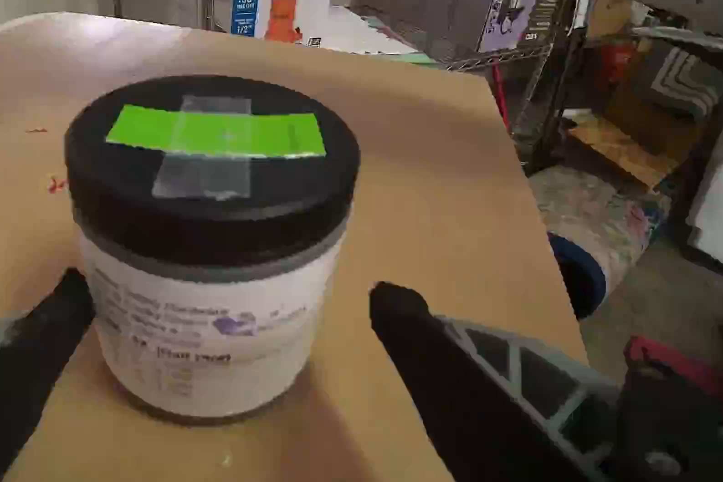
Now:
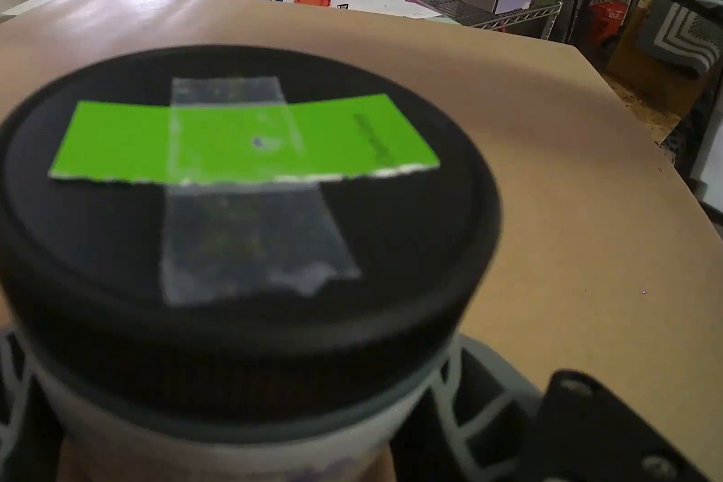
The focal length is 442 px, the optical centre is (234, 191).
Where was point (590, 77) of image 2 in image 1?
[488, 108]
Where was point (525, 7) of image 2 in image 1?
[512, 46]
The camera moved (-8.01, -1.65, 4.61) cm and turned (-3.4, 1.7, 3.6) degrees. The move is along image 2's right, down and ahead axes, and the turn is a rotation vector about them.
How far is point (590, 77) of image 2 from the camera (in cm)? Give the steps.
Same point in image 1: (488, 108)
Lens distortion: too large to triangulate
Depth ≈ 29.9 cm
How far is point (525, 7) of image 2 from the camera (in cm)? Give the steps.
Same point in image 1: (512, 46)
Lens distortion: too large to triangulate
Depth ≈ 108.4 cm
